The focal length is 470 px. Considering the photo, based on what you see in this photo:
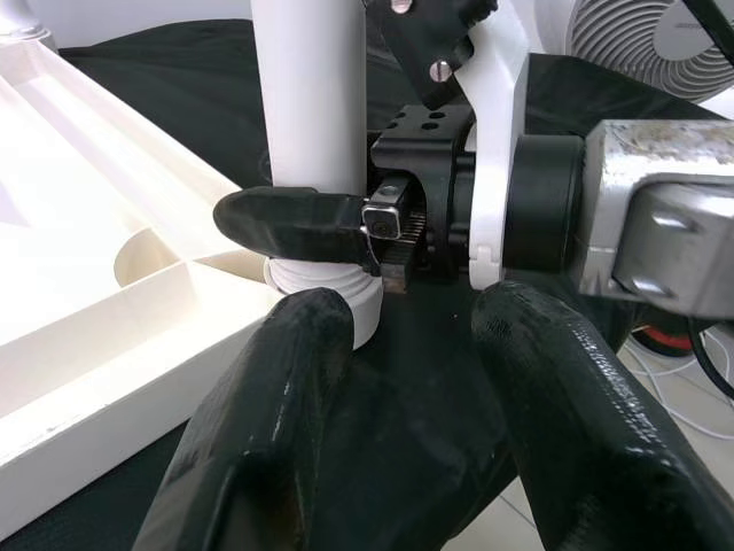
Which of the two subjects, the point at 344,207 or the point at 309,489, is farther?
the point at 344,207

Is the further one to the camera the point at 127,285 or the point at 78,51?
the point at 78,51

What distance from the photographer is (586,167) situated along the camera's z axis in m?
0.135

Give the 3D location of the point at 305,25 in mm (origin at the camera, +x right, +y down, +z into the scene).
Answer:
(-20, -75, 138)

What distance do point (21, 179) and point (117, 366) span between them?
0.603ft

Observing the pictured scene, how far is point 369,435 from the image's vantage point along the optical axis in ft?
0.601

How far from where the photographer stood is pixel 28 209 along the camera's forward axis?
0.869 ft

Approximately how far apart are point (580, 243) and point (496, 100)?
0.161 feet

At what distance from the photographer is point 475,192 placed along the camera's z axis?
0.139m

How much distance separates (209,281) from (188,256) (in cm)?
2.0

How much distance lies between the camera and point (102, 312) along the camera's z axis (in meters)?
0.184

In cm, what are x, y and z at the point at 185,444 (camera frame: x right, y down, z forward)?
(-2.5, 2.2, 6.2)

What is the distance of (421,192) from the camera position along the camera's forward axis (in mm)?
154

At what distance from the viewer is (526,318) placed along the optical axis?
7.8 cm

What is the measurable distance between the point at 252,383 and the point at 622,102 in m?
0.475

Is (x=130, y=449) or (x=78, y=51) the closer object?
(x=130, y=449)

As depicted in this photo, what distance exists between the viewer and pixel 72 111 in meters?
0.348
